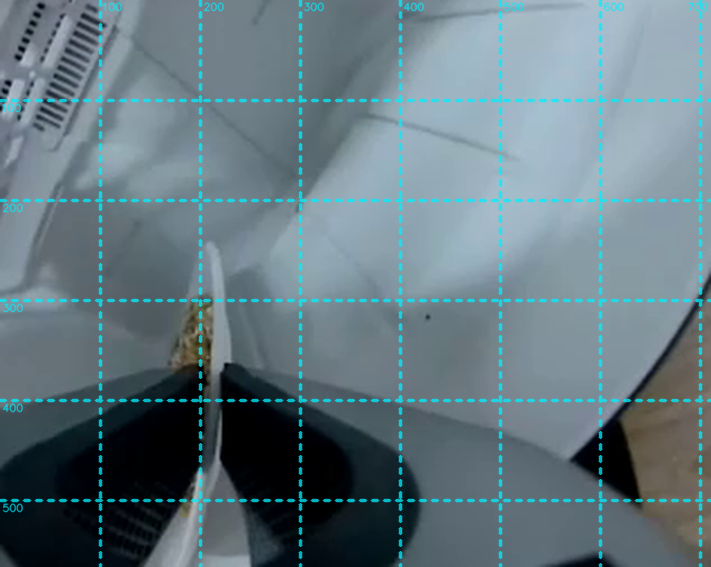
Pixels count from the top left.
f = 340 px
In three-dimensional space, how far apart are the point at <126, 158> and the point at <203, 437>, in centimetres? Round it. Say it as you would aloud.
seventeen centimetres
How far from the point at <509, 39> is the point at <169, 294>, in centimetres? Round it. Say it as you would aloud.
twenty-five centimetres
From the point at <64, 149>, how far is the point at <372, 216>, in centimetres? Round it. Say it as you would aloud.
nineteen centimetres
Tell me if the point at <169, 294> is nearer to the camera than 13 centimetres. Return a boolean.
false
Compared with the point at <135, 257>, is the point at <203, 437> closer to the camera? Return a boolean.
true
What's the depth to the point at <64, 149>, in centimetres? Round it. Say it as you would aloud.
fourteen centimetres
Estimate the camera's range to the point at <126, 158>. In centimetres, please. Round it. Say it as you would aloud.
sixteen centimetres
